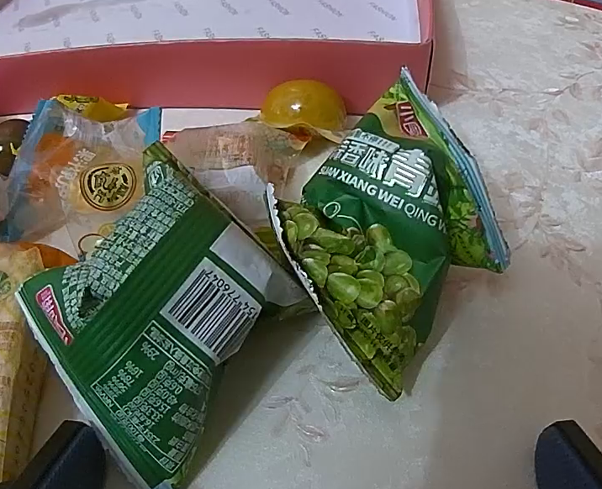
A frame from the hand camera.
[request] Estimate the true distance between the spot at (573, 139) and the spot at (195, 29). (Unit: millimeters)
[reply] around 180mm
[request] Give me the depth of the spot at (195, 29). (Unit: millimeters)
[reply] around 236mm
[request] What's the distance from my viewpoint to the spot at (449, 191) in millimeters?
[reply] around 115mm
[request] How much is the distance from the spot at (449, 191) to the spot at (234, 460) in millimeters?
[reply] around 79mm
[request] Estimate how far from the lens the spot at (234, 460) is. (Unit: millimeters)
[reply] around 109mm
